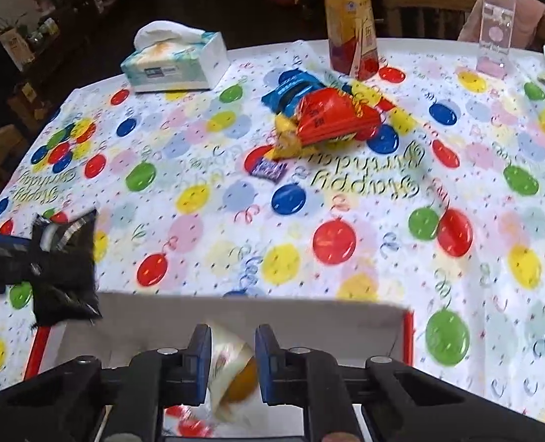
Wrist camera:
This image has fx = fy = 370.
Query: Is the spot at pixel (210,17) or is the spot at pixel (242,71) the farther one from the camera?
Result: The spot at pixel (210,17)
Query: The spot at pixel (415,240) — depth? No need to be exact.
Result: 35 cm
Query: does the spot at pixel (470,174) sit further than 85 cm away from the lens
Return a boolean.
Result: False
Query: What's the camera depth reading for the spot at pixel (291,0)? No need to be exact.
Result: 218 cm
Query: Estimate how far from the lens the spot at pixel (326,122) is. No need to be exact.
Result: 40 cm
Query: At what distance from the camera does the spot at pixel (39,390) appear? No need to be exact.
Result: 6 cm
